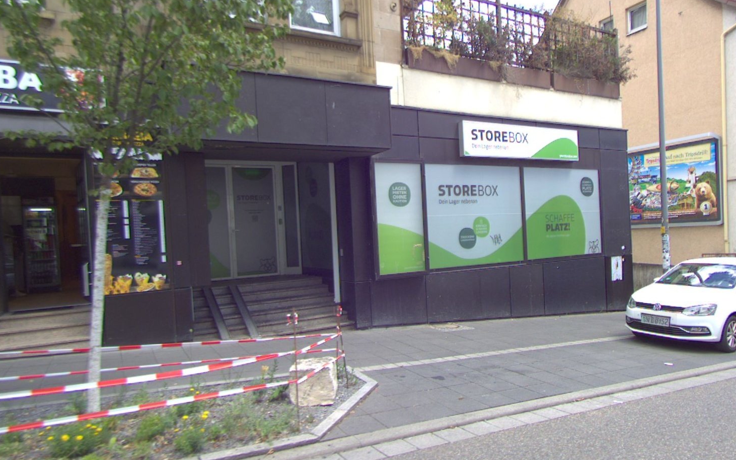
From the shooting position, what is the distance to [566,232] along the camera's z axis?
468 inches

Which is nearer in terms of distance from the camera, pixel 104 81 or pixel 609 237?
pixel 104 81

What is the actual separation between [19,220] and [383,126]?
27.1 ft

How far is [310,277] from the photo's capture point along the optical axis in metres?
10.5

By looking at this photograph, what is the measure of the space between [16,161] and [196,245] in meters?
5.95

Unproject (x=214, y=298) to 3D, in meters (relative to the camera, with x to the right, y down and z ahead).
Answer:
(-2.78, 1.20, 9.13)

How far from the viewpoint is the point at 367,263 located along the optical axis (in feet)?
30.6

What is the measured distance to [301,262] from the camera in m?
11.7

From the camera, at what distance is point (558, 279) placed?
11643 mm

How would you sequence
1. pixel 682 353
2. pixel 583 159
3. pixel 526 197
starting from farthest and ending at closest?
pixel 583 159 > pixel 526 197 > pixel 682 353

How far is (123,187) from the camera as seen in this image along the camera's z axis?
7.40m

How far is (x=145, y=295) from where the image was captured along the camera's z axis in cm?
751

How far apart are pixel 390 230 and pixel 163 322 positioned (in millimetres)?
4176

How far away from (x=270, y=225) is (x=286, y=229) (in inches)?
14.6

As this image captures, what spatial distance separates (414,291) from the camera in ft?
32.0

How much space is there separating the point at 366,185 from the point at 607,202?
701 cm

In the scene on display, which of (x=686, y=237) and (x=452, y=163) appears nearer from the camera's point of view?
(x=452, y=163)

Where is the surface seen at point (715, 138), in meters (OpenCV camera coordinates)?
(11.90, -3.03, 16.45)

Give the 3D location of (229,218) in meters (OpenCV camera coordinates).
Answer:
(-3.06, -0.24, 11.19)

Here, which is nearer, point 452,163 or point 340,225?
point 340,225

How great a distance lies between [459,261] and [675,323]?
4108 millimetres

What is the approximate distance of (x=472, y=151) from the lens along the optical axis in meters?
10.4

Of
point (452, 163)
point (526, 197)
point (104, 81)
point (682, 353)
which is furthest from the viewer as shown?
point (526, 197)
